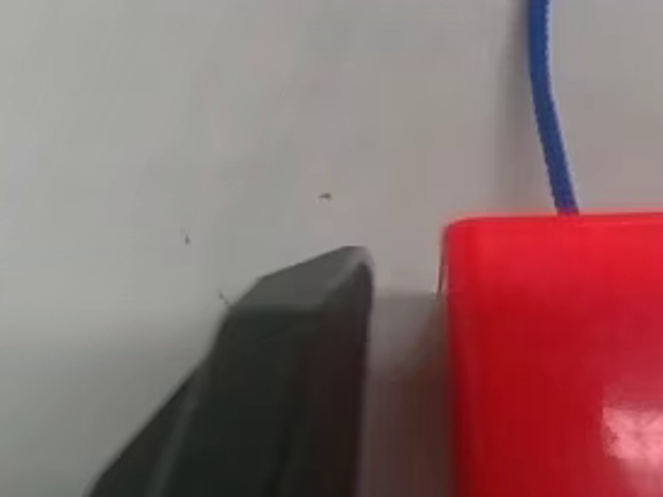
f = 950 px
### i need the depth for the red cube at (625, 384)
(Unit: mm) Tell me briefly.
From the lens, the red cube at (625, 384) is about 78 mm away.

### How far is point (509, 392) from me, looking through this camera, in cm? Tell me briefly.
From where the picture was taken, point (509, 392) is about 7.9 cm away.

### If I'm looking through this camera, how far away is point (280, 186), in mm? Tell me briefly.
Looking through the camera, point (280, 186) is about 113 mm away.

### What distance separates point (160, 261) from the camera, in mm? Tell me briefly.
The distance from the camera to point (160, 261) is 112 mm.

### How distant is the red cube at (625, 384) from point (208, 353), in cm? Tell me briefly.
The distance separating point (208, 353) and the red cube at (625, 384) is roughly 3.4 cm.

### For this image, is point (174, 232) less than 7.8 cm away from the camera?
No.

